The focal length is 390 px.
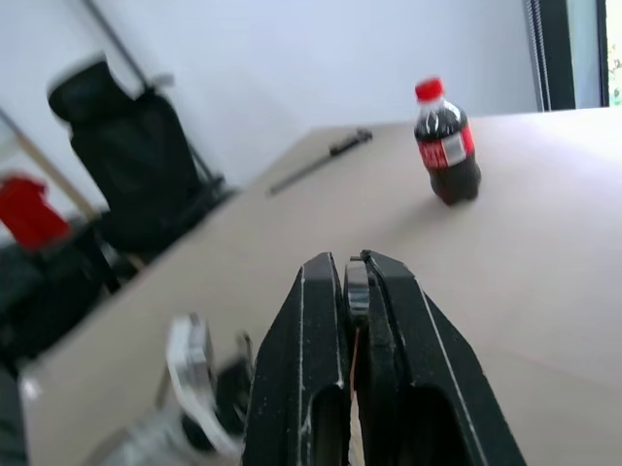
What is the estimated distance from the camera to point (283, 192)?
73.6cm

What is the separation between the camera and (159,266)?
2.495ft

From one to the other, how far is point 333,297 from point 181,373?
233mm

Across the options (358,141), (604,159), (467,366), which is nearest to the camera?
(467,366)

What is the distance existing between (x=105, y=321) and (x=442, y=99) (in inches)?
25.85

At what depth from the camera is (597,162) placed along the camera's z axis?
1.353 ft

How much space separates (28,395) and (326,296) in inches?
29.00

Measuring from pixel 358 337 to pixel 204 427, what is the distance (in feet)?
0.841

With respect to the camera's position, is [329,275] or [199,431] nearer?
[329,275]

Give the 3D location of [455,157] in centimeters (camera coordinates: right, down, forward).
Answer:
(16.5, -8.5, 42.4)

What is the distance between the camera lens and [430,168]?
17.73 inches

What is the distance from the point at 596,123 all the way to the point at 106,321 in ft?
2.636

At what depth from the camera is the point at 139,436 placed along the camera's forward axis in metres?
0.310

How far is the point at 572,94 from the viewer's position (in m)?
0.751

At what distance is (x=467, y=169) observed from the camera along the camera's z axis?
438 mm

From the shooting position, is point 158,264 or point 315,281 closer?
point 315,281

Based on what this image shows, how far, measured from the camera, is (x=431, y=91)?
0.410 meters

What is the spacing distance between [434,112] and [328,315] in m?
0.400

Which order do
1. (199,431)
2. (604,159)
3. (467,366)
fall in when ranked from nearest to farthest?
(467,366), (199,431), (604,159)

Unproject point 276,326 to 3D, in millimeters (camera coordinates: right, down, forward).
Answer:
(-6, 17, 71)

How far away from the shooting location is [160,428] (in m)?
0.300

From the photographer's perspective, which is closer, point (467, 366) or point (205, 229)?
point (467, 366)

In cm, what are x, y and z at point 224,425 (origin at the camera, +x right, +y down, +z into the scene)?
(-6.1, 14.2, 28.0)
